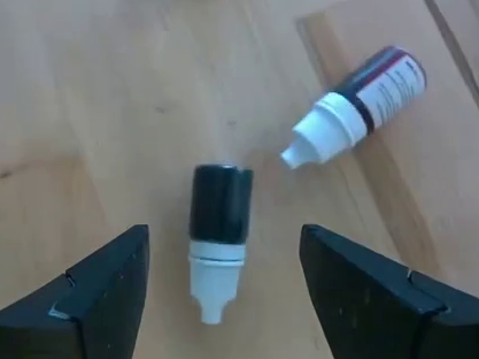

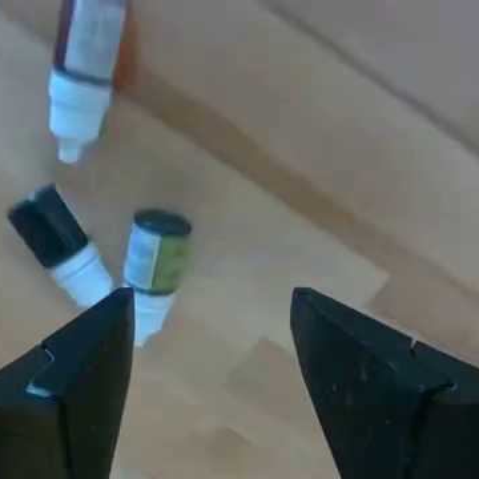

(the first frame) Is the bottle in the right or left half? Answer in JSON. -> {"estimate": "right"}
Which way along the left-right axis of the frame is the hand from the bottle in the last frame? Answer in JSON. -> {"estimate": "right"}
